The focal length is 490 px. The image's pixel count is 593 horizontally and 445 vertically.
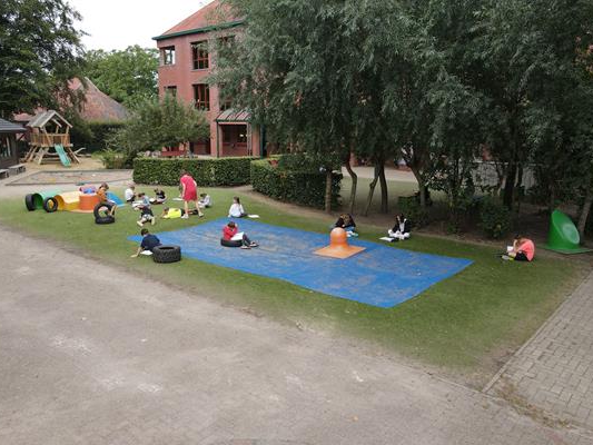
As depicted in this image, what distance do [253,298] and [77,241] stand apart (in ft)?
23.3

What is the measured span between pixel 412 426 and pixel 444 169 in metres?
11.3

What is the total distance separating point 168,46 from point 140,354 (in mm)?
39197

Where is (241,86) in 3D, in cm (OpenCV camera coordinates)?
(-180, -449, 1610)

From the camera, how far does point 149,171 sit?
26128mm

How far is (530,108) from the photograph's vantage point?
40.9ft

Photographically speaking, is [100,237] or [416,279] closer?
[416,279]

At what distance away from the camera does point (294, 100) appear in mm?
14301

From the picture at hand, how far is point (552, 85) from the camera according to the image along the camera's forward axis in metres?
12.2

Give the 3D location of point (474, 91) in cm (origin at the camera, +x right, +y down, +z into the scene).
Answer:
(475, -349, 1321)

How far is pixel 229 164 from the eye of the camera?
25831mm

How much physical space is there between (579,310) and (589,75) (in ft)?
22.8

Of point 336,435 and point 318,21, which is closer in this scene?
point 336,435

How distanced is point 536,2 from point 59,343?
12474 millimetres

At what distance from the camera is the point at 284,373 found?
23.6 feet

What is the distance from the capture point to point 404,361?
770 cm

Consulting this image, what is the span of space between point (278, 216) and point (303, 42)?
22.7ft

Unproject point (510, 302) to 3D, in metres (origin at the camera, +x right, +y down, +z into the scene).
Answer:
(4.44, 1.66, 10.32)

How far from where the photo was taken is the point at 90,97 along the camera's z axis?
49.2 metres

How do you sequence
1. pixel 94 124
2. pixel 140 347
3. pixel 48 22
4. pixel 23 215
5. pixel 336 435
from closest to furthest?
pixel 336 435 → pixel 140 347 → pixel 23 215 → pixel 48 22 → pixel 94 124

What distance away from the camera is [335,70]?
13724mm

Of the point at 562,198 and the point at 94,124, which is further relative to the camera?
the point at 94,124

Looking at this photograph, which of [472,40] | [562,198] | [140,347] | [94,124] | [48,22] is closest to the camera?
[140,347]
